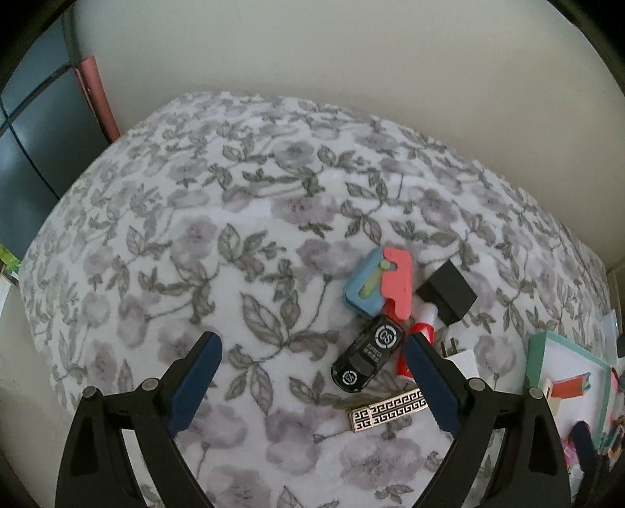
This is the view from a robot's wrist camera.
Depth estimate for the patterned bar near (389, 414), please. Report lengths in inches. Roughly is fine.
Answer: 6 in.
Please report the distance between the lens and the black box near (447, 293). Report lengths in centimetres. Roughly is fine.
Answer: That's 19 cm.
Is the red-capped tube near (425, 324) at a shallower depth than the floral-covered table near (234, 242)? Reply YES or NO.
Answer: YES
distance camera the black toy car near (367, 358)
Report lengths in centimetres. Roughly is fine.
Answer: 17 cm, roughly.
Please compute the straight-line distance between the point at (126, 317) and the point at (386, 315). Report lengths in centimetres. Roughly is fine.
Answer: approx 26 cm
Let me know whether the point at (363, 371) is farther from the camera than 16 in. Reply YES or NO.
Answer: NO
